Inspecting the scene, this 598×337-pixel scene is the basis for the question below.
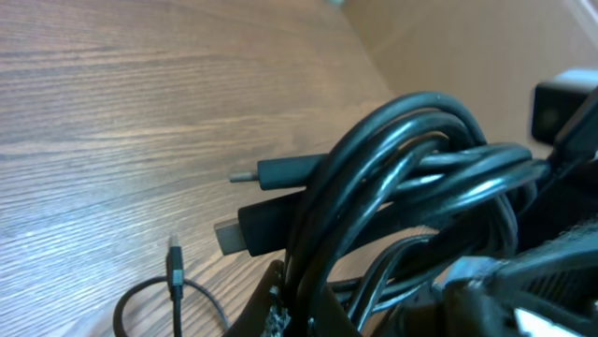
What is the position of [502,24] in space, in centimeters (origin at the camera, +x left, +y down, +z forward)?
(-49.4, -35.1, 73.3)

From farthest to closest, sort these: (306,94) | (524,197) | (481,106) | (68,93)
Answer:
(481,106)
(306,94)
(68,93)
(524,197)

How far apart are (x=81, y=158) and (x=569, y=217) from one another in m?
0.392

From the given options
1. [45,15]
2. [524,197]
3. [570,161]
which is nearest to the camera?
[524,197]

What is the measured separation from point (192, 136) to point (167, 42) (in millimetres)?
157

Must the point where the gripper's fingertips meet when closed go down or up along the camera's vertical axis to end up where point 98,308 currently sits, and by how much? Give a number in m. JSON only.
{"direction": "down", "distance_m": 0.083}

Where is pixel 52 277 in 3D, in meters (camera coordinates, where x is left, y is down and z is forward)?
(0.199, 0.087, 0.242)

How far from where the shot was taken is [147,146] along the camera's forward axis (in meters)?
0.344

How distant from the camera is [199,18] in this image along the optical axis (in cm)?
50.5

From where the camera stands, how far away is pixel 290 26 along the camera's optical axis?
697 mm

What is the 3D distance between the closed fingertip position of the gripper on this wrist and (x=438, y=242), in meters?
0.064

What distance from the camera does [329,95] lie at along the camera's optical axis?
0.669 m

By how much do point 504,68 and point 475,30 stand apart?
123 millimetres

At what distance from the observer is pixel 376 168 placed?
0.074 metres

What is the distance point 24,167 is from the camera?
0.863ft

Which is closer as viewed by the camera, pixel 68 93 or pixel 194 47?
pixel 68 93

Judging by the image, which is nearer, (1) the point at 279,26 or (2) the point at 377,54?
(1) the point at 279,26

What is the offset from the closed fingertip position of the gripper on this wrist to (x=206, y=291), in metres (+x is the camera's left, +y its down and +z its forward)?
(0.096, 0.092, 0.216)

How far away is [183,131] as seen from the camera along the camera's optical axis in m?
0.385

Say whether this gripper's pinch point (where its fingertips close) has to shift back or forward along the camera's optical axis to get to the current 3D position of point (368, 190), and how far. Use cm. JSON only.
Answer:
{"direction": "back", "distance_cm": 2.3}

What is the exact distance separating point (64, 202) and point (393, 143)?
30.7cm

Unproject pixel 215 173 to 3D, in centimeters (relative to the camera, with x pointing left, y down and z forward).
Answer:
(10.8, 0.6, 38.7)

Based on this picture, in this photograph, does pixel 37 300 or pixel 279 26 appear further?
pixel 279 26

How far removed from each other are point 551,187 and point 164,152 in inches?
14.09

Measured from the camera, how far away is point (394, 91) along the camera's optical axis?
0.929 meters

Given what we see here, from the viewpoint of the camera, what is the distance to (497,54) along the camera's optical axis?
751mm

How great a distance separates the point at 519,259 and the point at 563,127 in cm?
9.0
